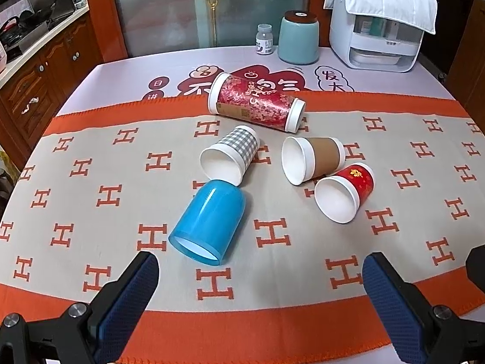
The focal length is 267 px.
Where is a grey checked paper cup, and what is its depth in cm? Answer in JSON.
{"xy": [230, 156], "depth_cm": 37.5}
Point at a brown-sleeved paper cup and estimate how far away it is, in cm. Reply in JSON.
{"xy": [312, 159], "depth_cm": 38.4}
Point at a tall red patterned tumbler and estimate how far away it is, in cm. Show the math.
Pixel: (257, 100)
Edges: (209, 90), (302, 113)
Span in pixels = sqrt((302 - 209)**2 + (113 - 90)**2) = 96 px
Real span ~ 17.7 cm
Depth = focal length * real span / span in pixels = 267 * 17.7 / 96 = 49.2 cm
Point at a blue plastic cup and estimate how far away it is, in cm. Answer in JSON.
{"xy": [208, 219], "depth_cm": 32.4}
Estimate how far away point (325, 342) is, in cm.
27.9
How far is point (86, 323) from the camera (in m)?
0.065
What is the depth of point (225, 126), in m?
0.517
